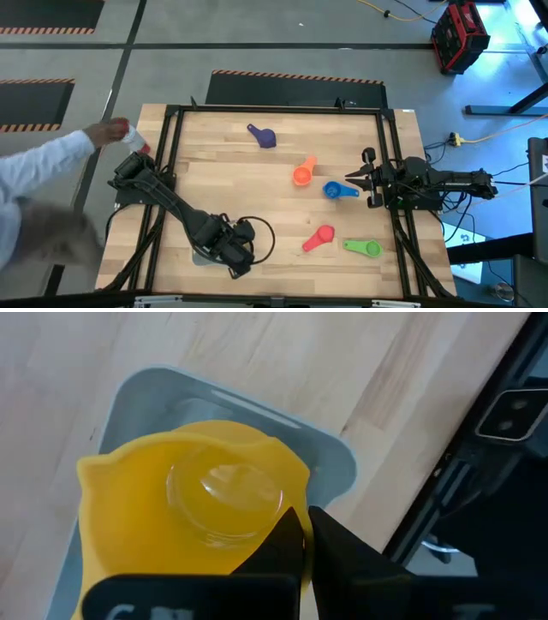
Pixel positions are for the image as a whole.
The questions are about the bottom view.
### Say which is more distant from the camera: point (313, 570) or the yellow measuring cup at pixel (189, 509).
yellow measuring cup at pixel (189, 509)

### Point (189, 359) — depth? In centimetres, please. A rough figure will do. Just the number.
22

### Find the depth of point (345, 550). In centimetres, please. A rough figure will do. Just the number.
7

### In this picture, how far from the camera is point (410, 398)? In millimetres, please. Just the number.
257

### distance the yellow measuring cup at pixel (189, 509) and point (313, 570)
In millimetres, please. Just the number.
75

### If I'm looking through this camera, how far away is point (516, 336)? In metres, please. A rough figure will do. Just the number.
0.25

